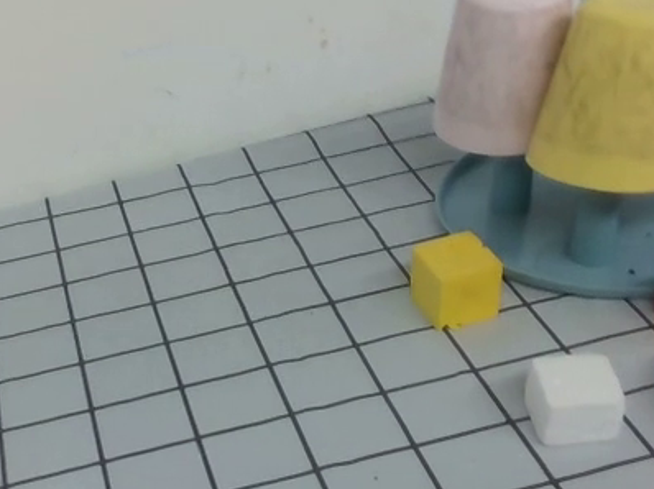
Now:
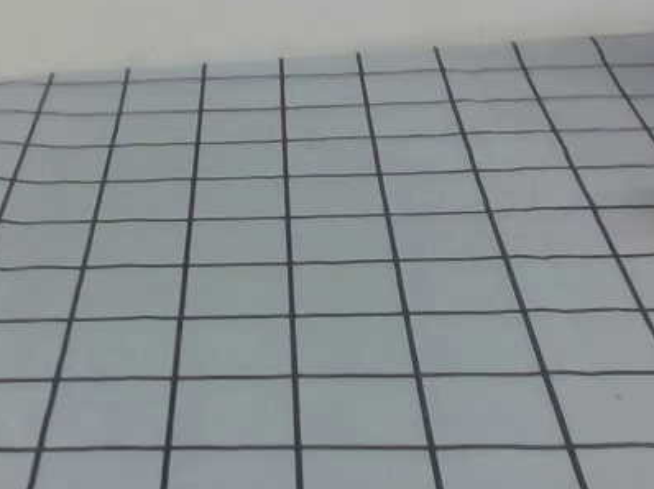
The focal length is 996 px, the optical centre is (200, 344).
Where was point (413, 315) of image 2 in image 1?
[204, 439]
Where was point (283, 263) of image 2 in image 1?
[86, 410]
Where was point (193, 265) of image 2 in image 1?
[6, 429]
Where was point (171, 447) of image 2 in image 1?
out of view
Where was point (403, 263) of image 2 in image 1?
[187, 389]
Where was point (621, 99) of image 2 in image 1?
[340, 189]
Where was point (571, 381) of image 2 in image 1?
[337, 472]
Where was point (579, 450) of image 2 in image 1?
out of view
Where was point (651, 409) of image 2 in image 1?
[401, 484]
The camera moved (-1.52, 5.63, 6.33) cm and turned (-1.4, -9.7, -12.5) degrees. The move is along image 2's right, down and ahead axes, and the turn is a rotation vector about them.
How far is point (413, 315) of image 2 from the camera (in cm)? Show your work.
In image 1: (204, 439)
Lens distortion: small
Without the rotation = (204, 439) rotated by (1.4, 9.7, 12.5) degrees = (354, 433)
Disparity in y = 433 - 315 = 118 px
Pixels from centre = 433 - 344 = 89 px
Depth = (focal length * move down - pixels from centre * move ahead) / disparity = (996 * 5.63 - 89 * 6.33) / 118 = (5607.48 - 563.37) / 118 = 5044.11 / 118 = 42.7 cm
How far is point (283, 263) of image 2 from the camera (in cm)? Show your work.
In image 1: (86, 410)
Lens distortion: small
Without the rotation = (86, 410) rotated by (1.4, 9.7, 12.5) degrees = (245, 378)
Disparity in y = 378 - 263 = 115 px
Pixels from centre = 378 - 344 = 34 px
Depth = (focal length * move down - pixels from centre * move ahead) / disparity = (996 * 5.63 - 34 * 6.33) / 115 = (5607.48 - 215.22) / 115 = 5392.26 / 115 = 46.9 cm
